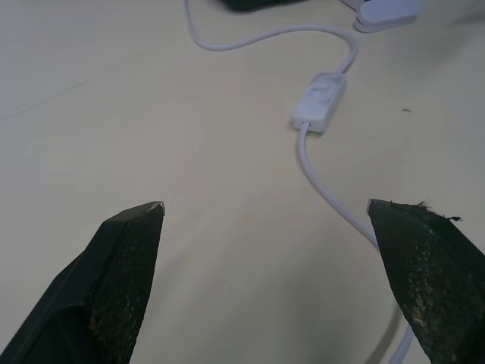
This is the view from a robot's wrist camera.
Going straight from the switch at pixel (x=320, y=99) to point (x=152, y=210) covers 0.160 m.
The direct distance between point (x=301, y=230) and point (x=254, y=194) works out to 0.038 m.
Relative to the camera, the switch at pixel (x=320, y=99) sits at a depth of 0.212 m.
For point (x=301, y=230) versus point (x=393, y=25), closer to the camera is point (x=301, y=230).
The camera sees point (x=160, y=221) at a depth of 0.100 m.
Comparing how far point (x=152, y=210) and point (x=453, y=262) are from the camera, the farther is point (x=152, y=210).
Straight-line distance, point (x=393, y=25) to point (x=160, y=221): 0.323 m.
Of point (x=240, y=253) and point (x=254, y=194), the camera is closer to point (x=240, y=253).
